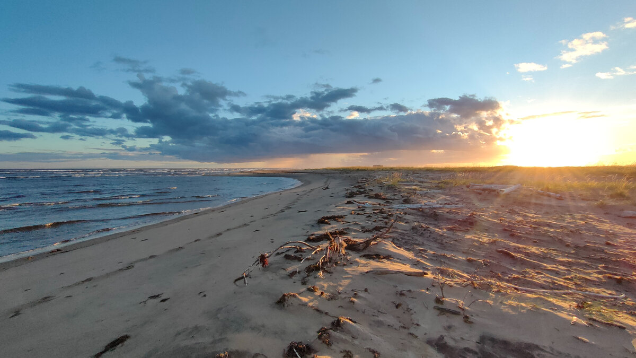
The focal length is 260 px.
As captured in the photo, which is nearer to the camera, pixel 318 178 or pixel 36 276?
pixel 36 276

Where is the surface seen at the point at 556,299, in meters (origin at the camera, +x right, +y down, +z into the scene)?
(2.59, 1.31, 2.82)

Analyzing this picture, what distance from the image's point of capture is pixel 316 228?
624 cm

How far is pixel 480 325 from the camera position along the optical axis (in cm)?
237

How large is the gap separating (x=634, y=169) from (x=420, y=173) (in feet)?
48.5

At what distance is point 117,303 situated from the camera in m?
3.44

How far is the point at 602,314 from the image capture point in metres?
2.51

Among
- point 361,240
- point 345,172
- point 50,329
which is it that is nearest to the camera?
point 50,329

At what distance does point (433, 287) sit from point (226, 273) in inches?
113

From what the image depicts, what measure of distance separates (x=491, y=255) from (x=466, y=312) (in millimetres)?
2249

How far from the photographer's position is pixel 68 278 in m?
4.90

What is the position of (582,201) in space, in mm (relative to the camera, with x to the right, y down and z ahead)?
(9119, 785, 8969)

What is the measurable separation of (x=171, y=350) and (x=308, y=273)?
161 cm

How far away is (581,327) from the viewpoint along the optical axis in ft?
7.59

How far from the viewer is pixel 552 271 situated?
3727 mm

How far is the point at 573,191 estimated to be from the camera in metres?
10.8

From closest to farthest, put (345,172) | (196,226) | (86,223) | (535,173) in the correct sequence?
(196,226) → (86,223) → (535,173) → (345,172)

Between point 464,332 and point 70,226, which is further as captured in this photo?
point 70,226

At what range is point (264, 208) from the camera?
1225 centimetres

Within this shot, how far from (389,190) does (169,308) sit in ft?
37.1

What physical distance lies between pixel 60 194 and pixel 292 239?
90.7 feet

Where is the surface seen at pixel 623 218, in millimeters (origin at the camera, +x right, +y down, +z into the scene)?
(8109, 1057, 6922)

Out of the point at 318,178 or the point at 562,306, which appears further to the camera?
the point at 318,178
